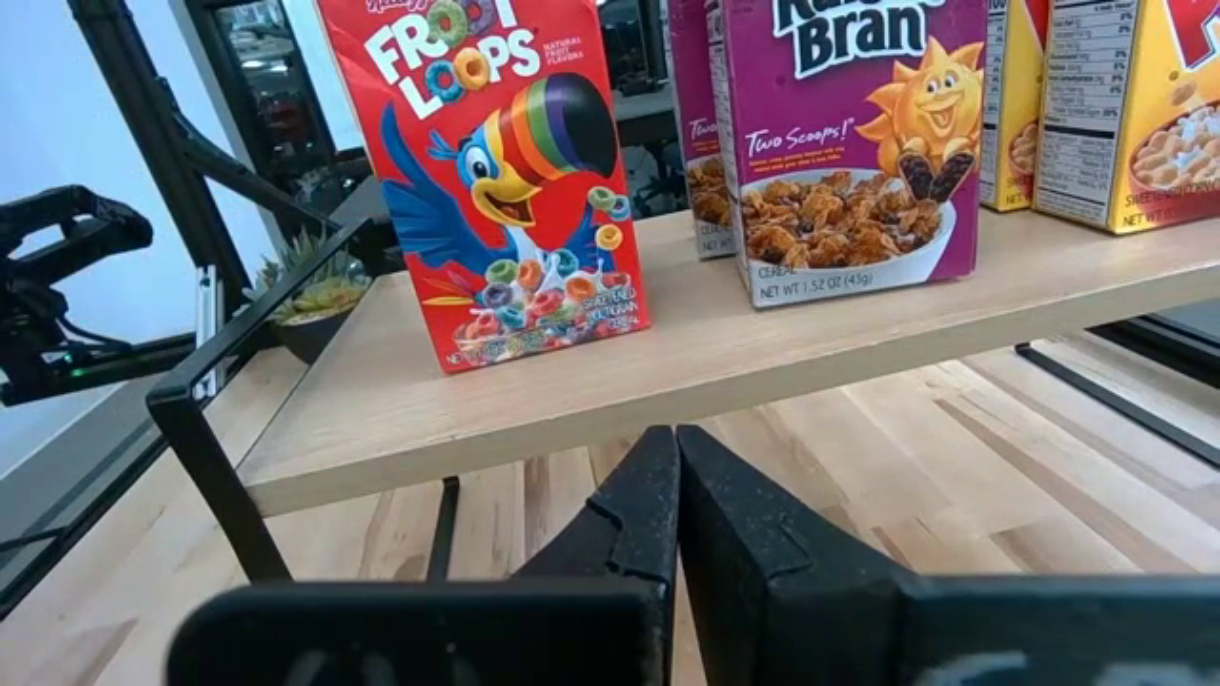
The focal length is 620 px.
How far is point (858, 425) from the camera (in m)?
0.389
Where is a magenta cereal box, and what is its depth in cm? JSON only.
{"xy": [845, 75], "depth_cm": 17.9}
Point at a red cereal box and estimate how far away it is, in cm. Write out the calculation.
Pixel: (477, 82)
Endpoints: (384, 187), (616, 133)
Span in the image = sqrt((616 - 384)^2 + (187 - 133)^2) = 238 px
Physical span ≈ 7.1 cm
Distance from the camera = focal length * physical span / span in the image = 620 * 7.1 / 238 = 18.5 cm
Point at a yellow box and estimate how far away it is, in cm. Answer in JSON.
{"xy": [1129, 143], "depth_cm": 20.1}
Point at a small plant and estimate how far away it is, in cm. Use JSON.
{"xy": [336, 286], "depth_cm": 62.7}
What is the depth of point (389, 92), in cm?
17.3
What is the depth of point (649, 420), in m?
0.180
